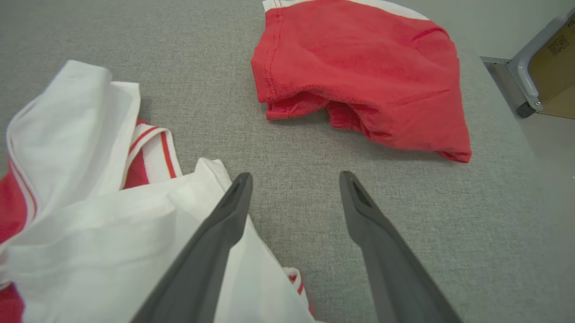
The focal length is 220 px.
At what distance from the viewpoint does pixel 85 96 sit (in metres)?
0.13

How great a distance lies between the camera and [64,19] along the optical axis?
0.22m

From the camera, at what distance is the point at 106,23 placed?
21.5cm

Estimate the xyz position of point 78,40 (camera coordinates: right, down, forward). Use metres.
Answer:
(-0.201, -0.114, 0.201)

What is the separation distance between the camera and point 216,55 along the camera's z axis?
20.0cm

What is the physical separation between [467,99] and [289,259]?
220 mm

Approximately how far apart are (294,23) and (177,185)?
16.5cm

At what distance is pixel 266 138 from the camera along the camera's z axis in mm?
166

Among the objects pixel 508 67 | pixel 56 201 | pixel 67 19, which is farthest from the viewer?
pixel 508 67

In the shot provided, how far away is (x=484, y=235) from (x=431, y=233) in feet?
0.14

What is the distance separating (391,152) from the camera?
0.559ft

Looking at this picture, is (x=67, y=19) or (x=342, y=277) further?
(x=67, y=19)

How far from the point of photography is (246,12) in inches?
9.42

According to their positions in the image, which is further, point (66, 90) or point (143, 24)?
point (143, 24)

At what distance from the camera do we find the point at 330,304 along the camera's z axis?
0.13 m

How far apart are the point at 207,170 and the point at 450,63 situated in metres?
0.19

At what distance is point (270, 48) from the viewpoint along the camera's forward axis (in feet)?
0.57

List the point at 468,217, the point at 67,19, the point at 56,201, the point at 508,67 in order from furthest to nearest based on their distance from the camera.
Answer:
the point at 508,67
the point at 67,19
the point at 468,217
the point at 56,201

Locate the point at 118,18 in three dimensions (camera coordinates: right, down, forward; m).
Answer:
(-0.174, -0.146, 0.219)

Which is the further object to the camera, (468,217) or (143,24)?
(143,24)

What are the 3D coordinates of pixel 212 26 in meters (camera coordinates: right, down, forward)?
(-0.076, -0.135, 0.221)

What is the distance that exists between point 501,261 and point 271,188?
0.17m

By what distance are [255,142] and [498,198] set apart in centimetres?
19.0
